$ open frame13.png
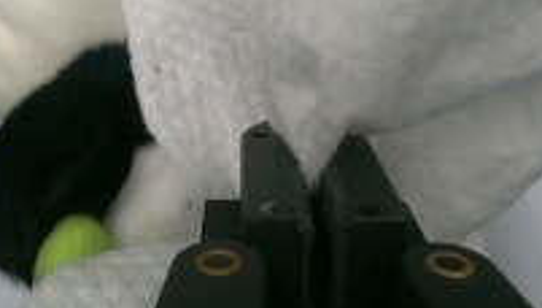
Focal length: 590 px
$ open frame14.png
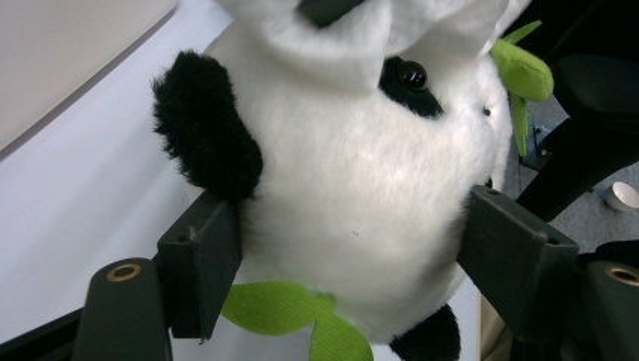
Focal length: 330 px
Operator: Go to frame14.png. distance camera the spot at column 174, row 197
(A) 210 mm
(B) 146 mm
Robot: A
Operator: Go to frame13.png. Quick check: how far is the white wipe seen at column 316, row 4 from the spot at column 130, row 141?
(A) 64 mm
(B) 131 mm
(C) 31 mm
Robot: A
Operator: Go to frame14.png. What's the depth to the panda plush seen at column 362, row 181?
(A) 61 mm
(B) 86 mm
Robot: B
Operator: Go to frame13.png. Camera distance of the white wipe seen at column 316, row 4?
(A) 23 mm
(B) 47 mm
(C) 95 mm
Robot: C
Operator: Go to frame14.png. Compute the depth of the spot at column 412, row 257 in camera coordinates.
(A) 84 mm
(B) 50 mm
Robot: A
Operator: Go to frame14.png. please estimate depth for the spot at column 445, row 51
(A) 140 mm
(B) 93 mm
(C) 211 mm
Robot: B
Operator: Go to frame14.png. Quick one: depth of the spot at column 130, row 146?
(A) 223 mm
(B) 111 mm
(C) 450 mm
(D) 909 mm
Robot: A
